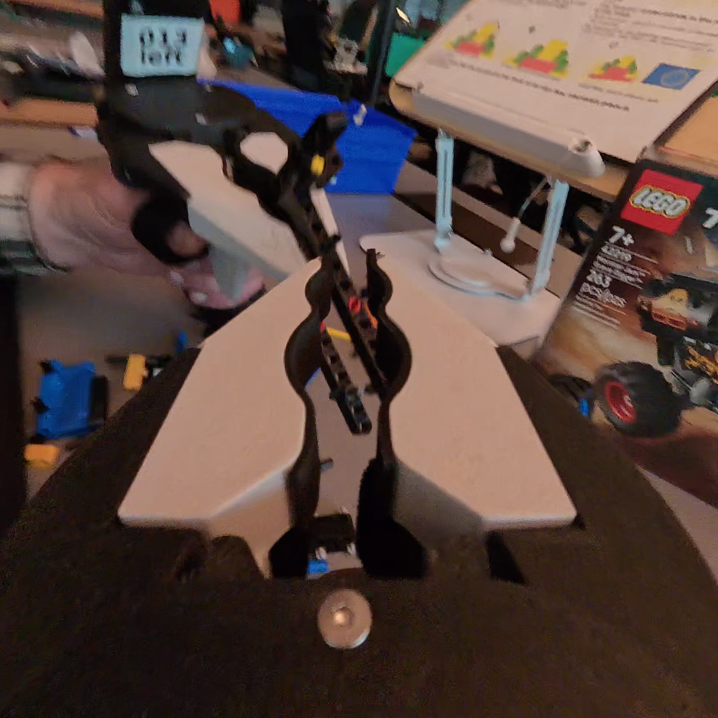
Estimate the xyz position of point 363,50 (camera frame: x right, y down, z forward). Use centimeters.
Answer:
(3.5, -212.2, 287.7)

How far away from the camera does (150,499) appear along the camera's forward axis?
2.67 inches

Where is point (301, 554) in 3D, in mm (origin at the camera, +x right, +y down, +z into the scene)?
(-28, 92, 232)

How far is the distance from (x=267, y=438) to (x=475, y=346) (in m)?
0.046

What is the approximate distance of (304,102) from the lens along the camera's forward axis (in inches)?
29.05

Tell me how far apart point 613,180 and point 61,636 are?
0.393m

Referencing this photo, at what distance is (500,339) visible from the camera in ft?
1.400

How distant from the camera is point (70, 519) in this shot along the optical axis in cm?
6.5

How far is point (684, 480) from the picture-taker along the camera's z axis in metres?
0.322

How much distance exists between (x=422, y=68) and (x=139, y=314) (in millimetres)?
386

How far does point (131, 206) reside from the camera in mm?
230

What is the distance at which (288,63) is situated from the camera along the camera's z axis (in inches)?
104.31

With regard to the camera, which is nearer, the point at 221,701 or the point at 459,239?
the point at 221,701

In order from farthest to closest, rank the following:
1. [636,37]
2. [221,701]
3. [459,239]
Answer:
[459,239] > [636,37] > [221,701]

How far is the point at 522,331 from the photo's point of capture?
17.56 inches

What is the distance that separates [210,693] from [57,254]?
31.4 cm

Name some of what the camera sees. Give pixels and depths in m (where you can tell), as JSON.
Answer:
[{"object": "assembly", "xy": [338, 353]}, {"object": "white stand", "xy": [486, 277], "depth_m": 0.502}]
